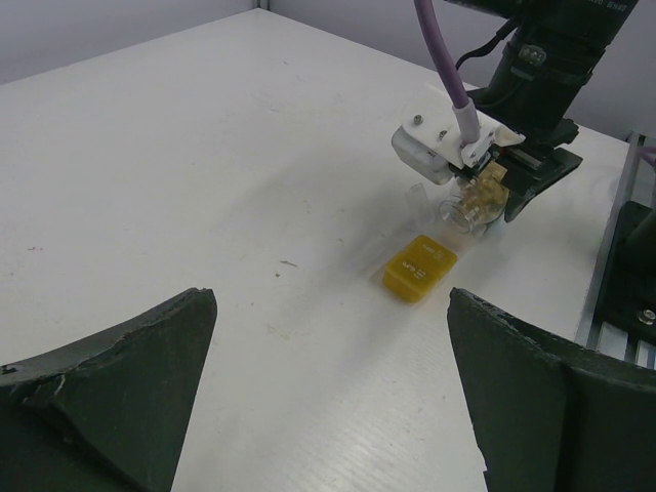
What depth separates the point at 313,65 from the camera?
0.632 metres

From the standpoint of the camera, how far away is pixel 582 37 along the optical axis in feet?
0.775

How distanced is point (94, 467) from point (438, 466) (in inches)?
9.03

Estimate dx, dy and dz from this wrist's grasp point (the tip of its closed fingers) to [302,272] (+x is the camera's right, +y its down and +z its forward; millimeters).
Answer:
(-22, 1, 200)

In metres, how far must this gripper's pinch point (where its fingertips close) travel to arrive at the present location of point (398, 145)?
0.139

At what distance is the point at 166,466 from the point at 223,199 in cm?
31.7

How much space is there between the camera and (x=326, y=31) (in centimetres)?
77.3

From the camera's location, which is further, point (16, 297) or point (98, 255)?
point (98, 255)

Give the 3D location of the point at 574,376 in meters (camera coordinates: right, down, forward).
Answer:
(0.044, 0.023, 0.072)

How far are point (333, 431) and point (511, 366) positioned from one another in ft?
0.637

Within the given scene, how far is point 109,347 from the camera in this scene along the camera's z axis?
8.9 cm

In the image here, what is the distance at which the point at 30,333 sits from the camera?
28.6 centimetres

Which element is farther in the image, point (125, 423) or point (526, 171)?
point (526, 171)

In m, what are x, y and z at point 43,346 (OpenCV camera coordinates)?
(-0.201, 0.068, 0.280)

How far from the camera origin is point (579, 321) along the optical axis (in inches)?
13.51

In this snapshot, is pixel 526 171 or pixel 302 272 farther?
pixel 302 272

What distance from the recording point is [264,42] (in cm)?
67.6

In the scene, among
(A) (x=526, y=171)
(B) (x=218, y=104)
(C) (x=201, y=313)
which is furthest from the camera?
(B) (x=218, y=104)

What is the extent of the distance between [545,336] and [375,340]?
0.721 feet

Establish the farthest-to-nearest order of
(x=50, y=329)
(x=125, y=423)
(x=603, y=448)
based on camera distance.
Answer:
1. (x=50, y=329)
2. (x=125, y=423)
3. (x=603, y=448)

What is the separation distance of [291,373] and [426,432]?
0.327 ft

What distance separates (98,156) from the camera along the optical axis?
42.8 centimetres

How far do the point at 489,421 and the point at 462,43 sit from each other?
692mm

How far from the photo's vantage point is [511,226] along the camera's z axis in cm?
41.8

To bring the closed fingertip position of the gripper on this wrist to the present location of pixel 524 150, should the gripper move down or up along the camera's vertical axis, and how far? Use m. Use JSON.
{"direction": "up", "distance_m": 0.085}

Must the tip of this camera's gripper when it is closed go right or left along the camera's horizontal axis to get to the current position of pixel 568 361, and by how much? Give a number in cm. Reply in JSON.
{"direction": "right", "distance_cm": 4.9}

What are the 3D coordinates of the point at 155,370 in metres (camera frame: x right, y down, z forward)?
(-0.045, 0.031, 0.103)
